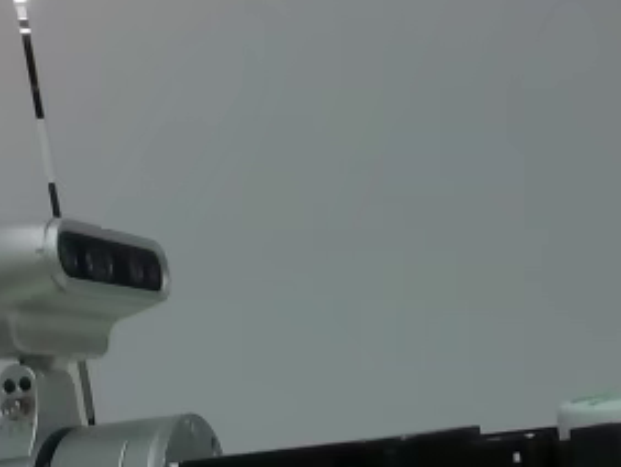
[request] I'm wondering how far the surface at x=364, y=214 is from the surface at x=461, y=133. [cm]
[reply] approximately 7.9 centimetres
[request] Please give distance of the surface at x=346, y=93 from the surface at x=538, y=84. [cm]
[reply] approximately 12.2 centimetres
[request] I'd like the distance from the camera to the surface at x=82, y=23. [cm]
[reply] approximately 78.6 centimetres
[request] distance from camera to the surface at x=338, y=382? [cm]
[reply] approximately 81.1 centimetres
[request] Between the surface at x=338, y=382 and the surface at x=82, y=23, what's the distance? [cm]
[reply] approximately 25.6 centimetres
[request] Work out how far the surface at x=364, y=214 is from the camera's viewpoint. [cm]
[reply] approximately 81.4 centimetres
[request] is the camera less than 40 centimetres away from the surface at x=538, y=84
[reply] nope
